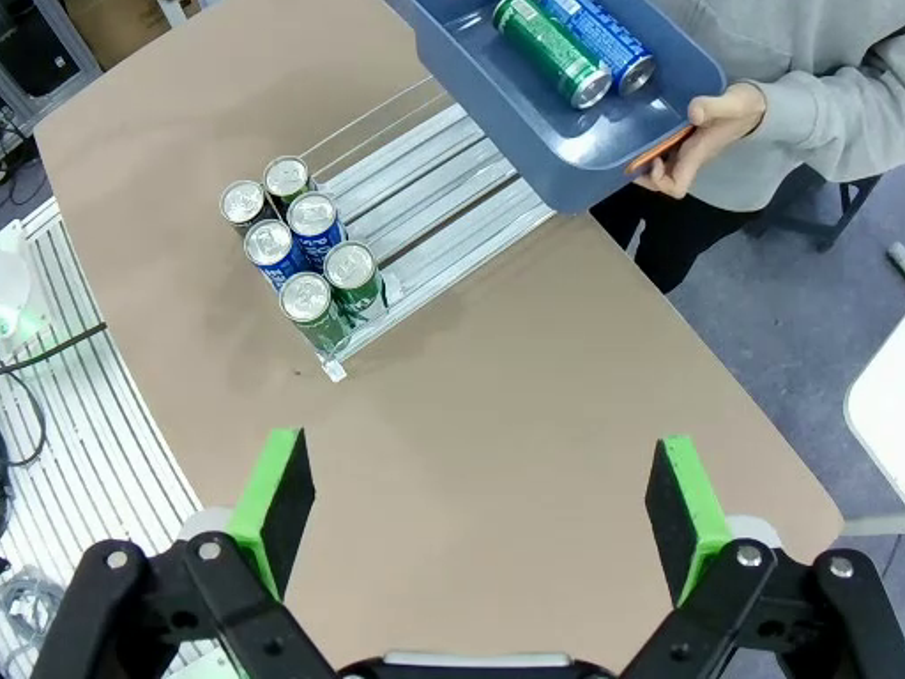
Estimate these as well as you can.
Q1. Judging by the image, how wide do you think the green can at pixel [548, 50] is (cm)?
A1. Roughly 4.5 cm.

